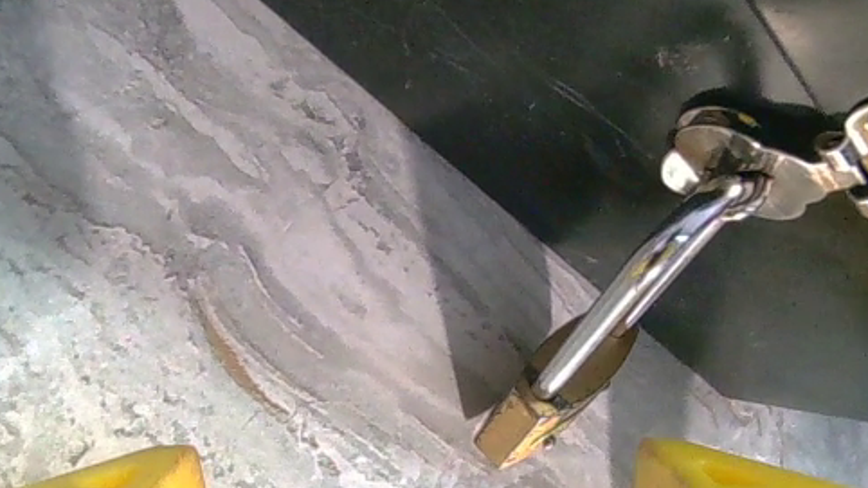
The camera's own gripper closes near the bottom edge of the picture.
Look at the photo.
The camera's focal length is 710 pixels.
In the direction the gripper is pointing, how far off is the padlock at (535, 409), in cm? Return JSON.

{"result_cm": 2.7}

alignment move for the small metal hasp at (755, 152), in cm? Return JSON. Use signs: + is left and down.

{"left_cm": -4.2, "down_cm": -4.1}

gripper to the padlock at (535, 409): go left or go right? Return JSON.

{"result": "right"}

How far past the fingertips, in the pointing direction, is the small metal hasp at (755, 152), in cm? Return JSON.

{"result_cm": 1.4}

